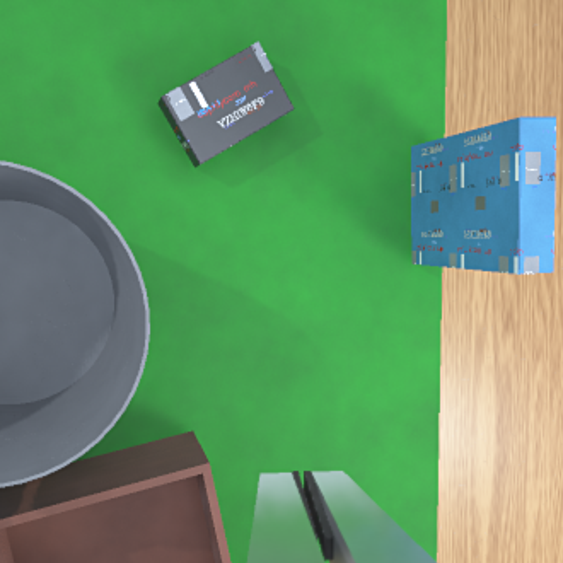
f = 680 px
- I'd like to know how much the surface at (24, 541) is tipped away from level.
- 0°
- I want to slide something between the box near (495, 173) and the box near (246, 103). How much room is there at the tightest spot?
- 0.102 m
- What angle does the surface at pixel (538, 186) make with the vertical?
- 90°
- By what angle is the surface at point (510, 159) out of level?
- 89°
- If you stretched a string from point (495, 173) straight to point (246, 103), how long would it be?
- 0.170 m
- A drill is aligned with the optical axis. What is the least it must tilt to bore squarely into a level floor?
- 16°
